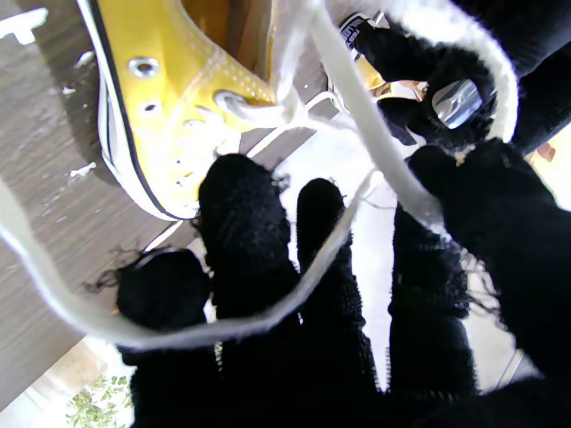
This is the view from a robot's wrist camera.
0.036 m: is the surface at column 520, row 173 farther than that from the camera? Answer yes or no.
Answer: Yes.
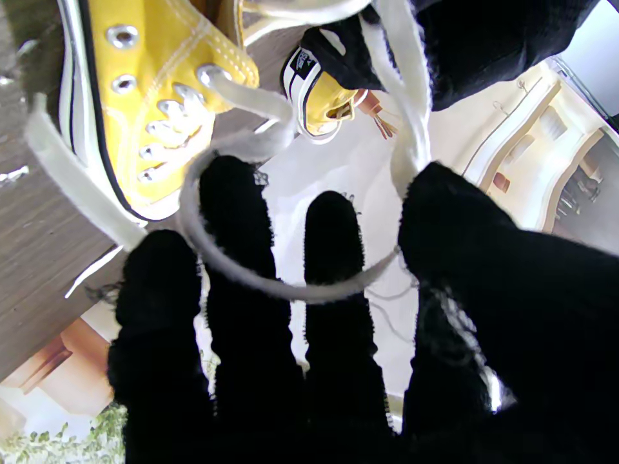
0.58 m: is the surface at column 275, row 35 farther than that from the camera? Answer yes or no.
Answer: No.
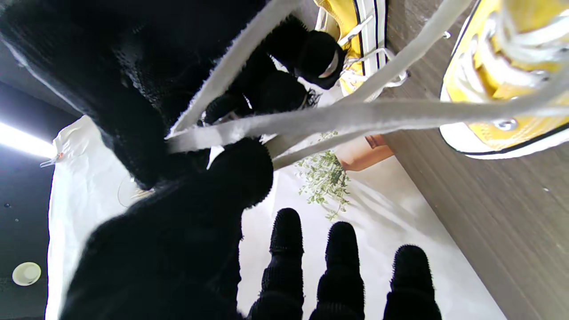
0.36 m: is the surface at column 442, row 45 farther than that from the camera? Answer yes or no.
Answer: No.
